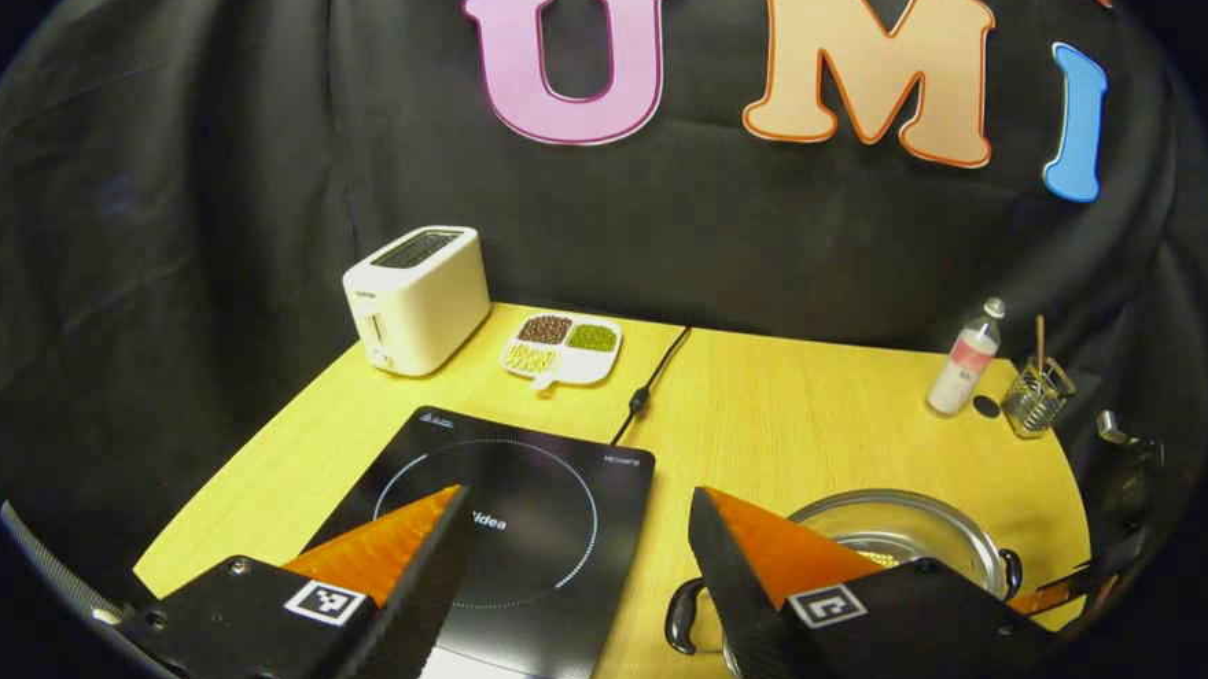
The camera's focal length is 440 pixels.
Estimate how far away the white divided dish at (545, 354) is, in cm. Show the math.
Actual span ≈ 15.2 cm
Edges: (506, 345), (613, 360)
Span in pixels = √((613 − 506)² + (360 − 345)²) = 108 px
Depth = focal length × actual span / span in pixels = 440 × 15.2 / 108 = 61.9 cm
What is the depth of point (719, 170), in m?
0.518
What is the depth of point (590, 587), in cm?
26.3
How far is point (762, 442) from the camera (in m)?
0.443
